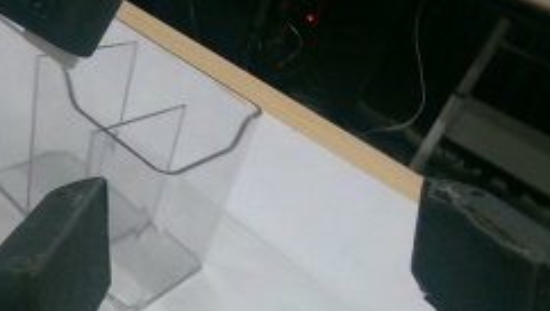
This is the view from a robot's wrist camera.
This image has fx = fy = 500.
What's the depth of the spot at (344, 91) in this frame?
1.847 metres, roughly.
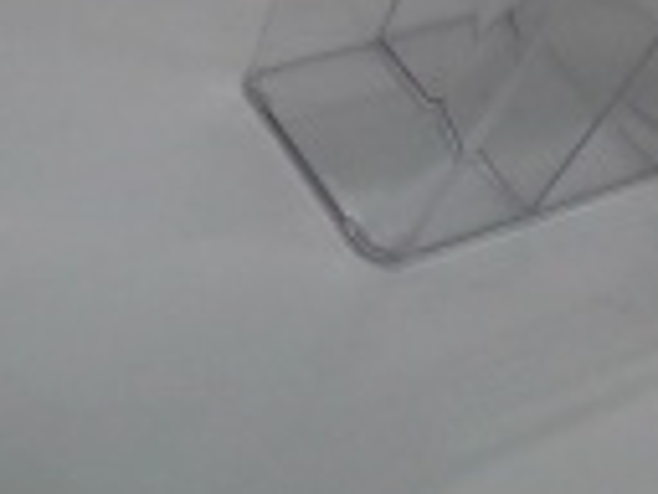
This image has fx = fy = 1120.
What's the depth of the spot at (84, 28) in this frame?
0.259 metres, roughly.
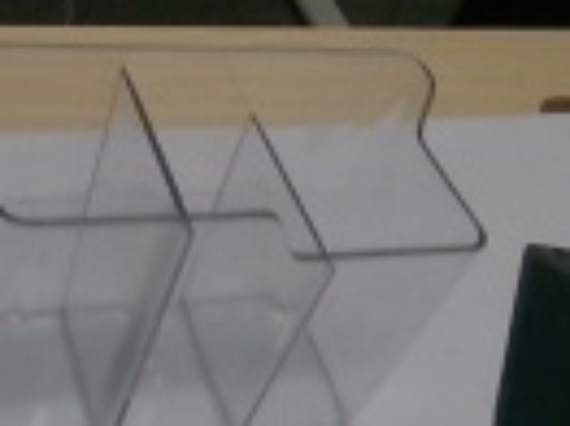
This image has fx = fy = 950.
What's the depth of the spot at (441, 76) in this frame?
0.517 metres, roughly.
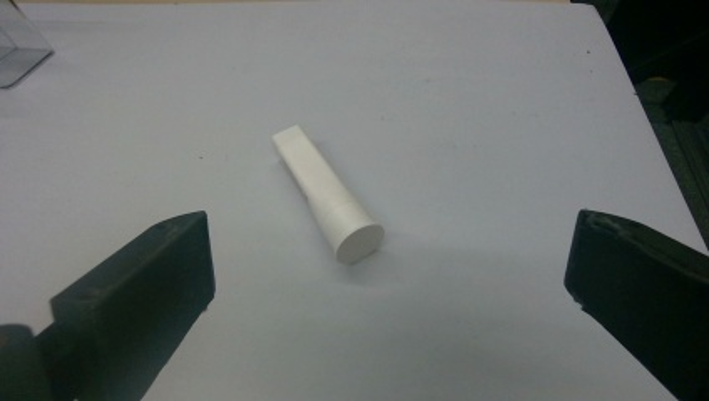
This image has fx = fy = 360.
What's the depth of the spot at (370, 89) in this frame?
0.262 metres, roughly.
